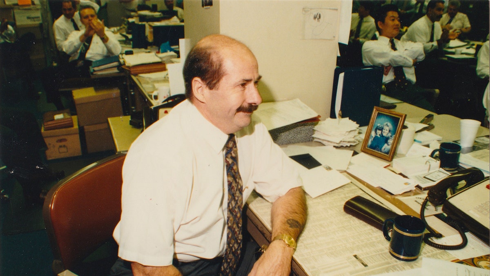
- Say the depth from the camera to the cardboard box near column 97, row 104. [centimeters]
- The distance between the lens and the cardboard box near column 97, row 104 is 275.2 centimeters.
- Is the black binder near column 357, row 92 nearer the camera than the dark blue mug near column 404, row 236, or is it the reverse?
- When the black binder near column 357, row 92 and the dark blue mug near column 404, row 236 are compared by distance to the camera, the closer is the dark blue mug.
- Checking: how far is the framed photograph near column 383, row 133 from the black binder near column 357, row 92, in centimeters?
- The Euclidean distance from the framed photograph near column 383, row 133 to the black binder near column 357, row 92 measures 29.5 centimeters.
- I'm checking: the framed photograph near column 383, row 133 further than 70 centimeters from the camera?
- yes
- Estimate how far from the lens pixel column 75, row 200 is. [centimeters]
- Pixel column 75, row 200 is at a depth of 110.3 centimeters.
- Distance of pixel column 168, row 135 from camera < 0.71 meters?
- no
